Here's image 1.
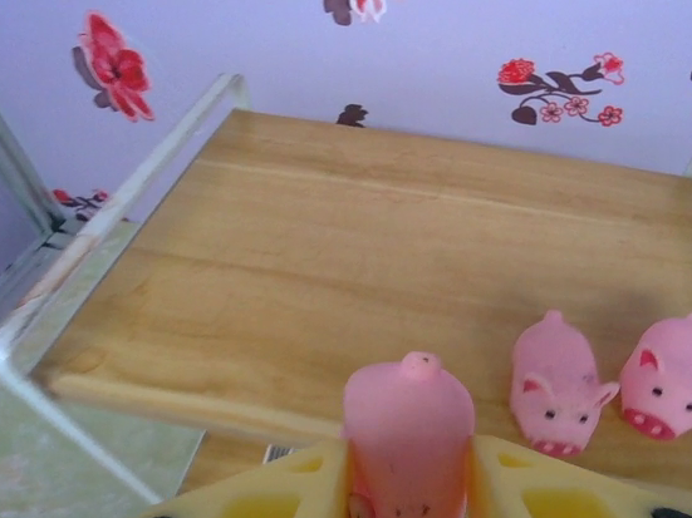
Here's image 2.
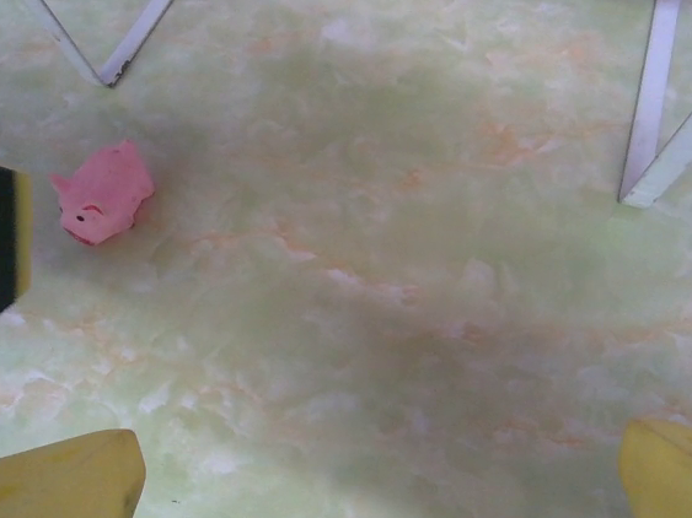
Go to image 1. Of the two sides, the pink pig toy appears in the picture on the right.
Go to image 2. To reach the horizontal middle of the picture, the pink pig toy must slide right.
